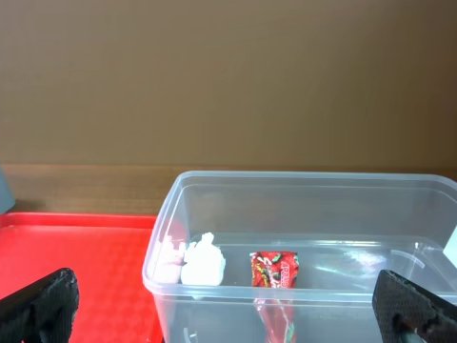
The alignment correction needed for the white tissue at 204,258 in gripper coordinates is 0.024 meters to the left and 0.152 meters down.
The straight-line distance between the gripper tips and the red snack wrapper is 0.276 meters.
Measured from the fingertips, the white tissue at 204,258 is 0.245 meters away.
